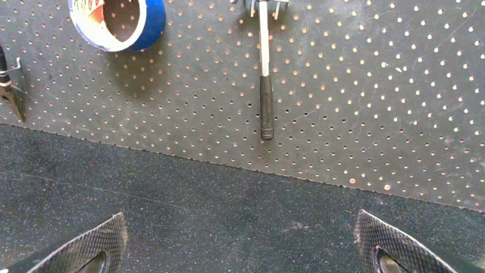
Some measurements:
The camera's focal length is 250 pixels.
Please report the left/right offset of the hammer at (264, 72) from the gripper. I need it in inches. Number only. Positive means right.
0.9
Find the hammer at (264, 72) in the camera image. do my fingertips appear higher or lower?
lower
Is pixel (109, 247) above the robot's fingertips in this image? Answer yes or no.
no
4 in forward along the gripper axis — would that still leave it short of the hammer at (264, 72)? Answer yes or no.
yes
